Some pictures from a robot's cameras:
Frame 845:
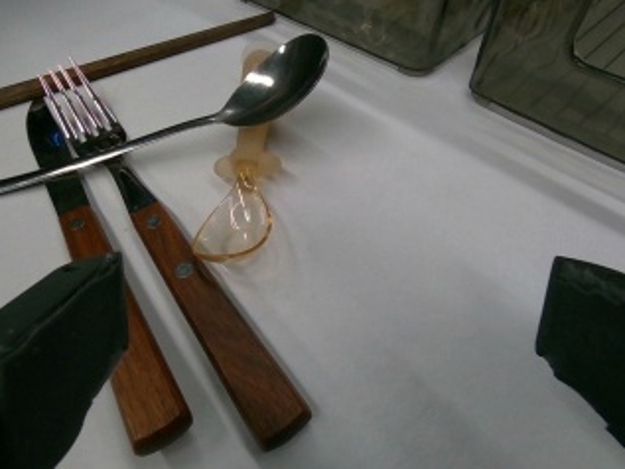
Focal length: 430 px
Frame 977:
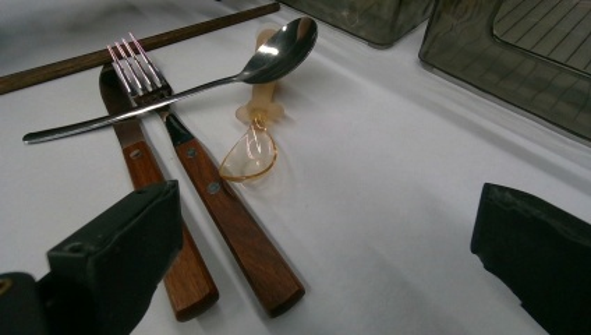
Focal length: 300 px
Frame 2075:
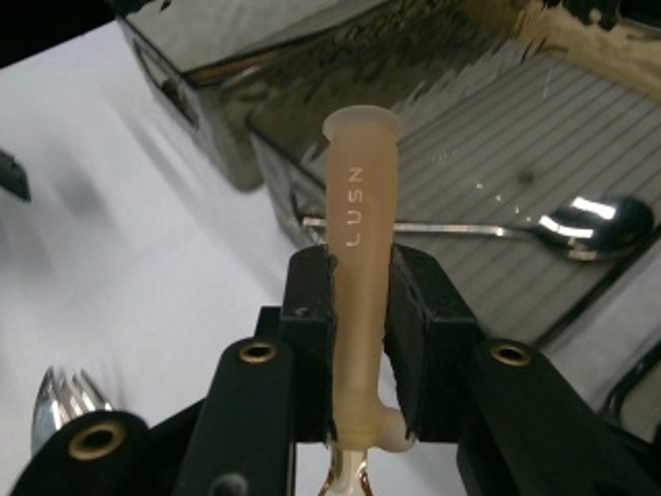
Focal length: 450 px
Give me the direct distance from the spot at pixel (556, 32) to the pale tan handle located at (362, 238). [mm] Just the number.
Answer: 322
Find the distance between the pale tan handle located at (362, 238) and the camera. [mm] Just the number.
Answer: 86
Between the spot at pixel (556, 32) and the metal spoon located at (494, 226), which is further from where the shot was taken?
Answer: spot at pixel (556, 32)
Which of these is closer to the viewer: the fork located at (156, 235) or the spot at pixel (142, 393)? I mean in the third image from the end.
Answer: spot at pixel (142, 393)
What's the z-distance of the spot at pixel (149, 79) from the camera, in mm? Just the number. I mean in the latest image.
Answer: 314
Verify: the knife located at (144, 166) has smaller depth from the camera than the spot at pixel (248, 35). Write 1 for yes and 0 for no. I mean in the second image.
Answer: 1
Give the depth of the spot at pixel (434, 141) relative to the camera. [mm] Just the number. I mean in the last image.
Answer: 289
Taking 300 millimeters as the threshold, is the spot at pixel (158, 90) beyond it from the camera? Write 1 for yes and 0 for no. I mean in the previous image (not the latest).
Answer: 0
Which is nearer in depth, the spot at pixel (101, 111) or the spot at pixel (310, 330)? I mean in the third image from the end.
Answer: spot at pixel (310, 330)
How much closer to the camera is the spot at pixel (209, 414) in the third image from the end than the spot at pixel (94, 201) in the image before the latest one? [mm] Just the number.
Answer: 29
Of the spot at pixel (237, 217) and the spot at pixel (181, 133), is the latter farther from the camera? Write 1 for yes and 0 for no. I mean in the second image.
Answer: 1
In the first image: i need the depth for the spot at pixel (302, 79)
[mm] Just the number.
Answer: 163
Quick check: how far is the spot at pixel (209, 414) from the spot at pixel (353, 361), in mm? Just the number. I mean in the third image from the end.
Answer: 44
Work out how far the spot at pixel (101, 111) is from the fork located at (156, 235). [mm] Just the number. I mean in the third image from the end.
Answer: 96
